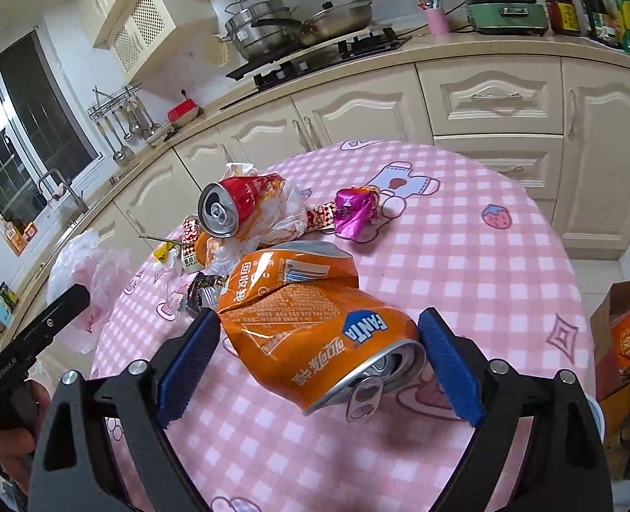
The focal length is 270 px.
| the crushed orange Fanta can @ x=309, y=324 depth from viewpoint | 3.8 inches |
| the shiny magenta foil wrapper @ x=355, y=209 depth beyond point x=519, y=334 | 3.9 inches |
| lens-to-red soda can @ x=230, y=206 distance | 9.4 inches |
